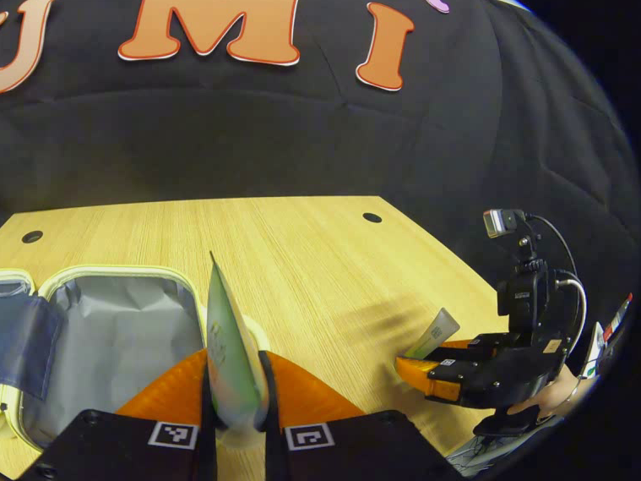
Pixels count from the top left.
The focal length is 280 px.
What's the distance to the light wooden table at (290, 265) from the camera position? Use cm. 50.7 cm
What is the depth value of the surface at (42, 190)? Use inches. 15.2 in
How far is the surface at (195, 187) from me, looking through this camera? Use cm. 60.8 cm
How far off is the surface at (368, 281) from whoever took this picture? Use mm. 513 mm
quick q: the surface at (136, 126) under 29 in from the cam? yes
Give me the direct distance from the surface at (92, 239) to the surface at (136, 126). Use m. 0.302 m
